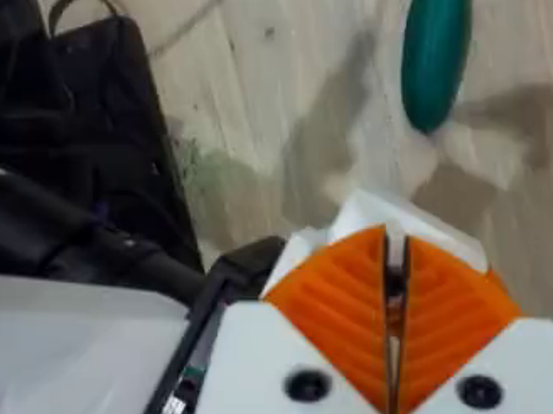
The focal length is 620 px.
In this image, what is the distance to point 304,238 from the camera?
0.691 ft

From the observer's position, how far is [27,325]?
0.181m

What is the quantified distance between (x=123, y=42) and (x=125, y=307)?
10.44 inches

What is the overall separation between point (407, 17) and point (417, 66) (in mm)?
43

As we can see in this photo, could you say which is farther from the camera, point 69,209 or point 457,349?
point 69,209

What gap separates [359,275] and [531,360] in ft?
0.155

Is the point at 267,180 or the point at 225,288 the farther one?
the point at 267,180

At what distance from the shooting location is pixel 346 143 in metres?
0.383

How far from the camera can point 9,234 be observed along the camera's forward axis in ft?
0.777

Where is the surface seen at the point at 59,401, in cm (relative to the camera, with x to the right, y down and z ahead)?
(-6.3, 5.8, 19.5)

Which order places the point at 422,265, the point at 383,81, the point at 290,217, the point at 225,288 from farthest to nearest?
the point at 290,217, the point at 383,81, the point at 225,288, the point at 422,265

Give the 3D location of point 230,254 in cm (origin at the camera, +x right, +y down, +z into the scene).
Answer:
(-1.5, 1.6, 21.5)

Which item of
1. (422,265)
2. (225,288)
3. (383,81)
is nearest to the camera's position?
(422,265)

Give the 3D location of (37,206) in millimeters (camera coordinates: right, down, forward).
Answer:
(-87, 0, 247)

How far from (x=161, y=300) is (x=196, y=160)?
218 millimetres

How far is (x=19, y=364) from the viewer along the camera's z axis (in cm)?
18.3

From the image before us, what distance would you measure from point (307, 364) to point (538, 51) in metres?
0.277

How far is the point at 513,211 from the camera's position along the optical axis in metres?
0.347

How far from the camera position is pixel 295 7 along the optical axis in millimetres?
384

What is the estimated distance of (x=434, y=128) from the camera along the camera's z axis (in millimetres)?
346

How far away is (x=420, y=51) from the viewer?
1.075 feet

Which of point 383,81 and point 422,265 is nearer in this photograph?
point 422,265

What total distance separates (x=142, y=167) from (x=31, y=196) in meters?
0.168
